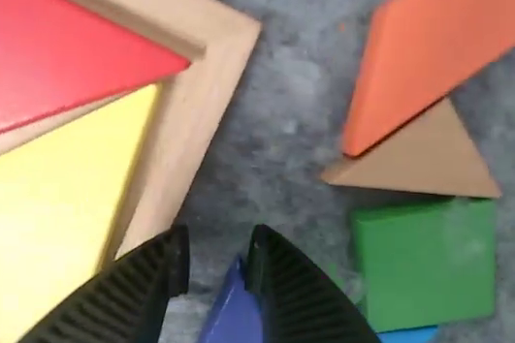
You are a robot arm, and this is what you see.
- Does the green square located at x=428, y=255 measure less than 7.9 centimeters from side to side?
A) No
B) Yes
- B
